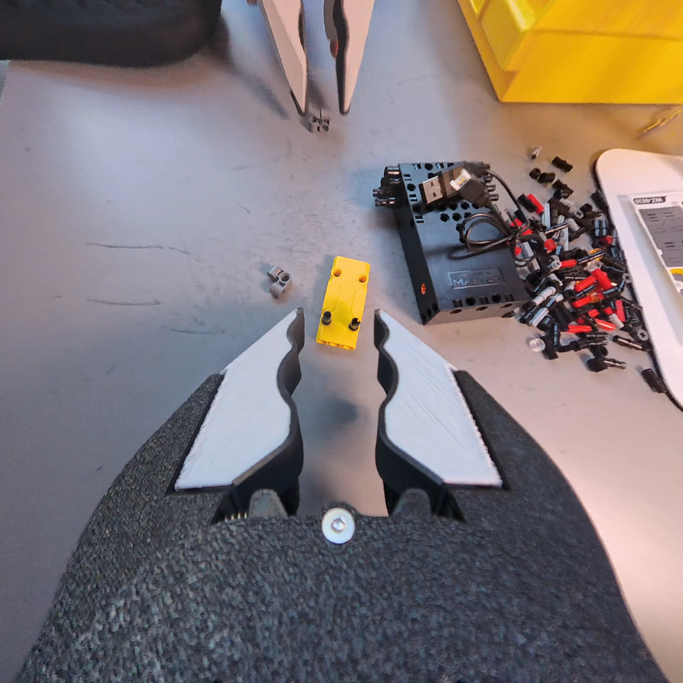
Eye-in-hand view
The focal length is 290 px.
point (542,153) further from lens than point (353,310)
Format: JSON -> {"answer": true}
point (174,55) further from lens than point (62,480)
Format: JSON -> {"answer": true}
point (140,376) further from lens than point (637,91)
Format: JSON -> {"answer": false}
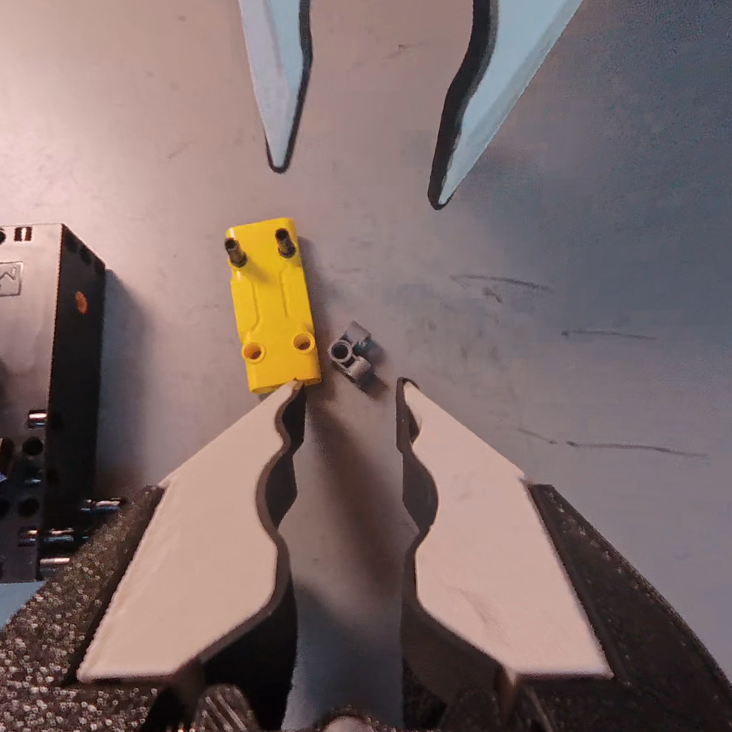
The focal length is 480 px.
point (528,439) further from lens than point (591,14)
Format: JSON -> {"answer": false}
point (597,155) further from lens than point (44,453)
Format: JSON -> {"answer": true}
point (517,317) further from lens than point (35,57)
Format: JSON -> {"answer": false}
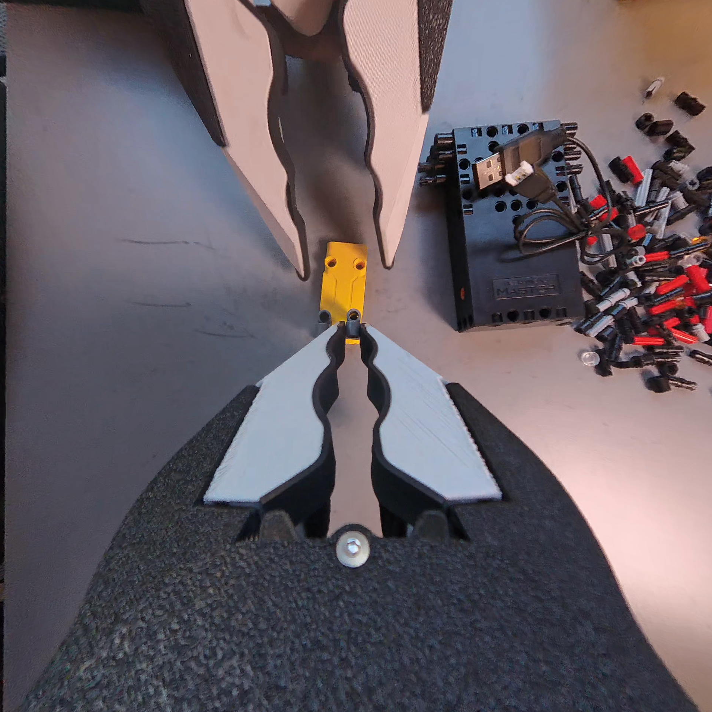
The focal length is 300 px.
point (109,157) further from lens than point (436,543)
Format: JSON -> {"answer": true}
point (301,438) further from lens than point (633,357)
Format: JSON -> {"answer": false}
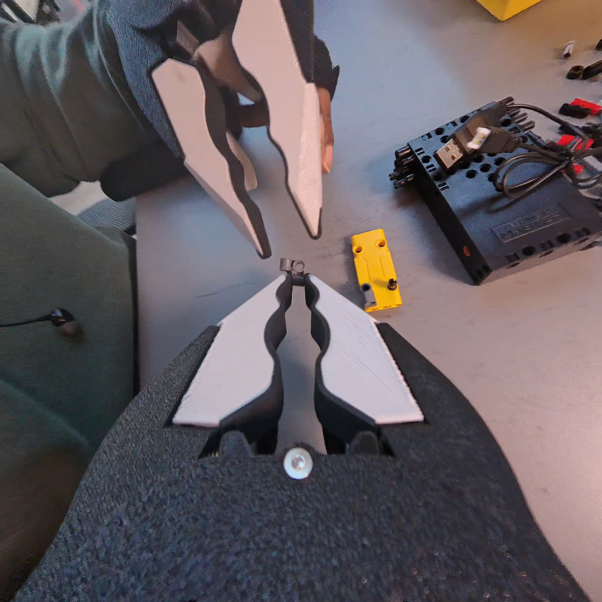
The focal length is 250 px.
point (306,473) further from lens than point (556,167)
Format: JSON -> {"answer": false}
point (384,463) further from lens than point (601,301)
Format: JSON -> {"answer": false}
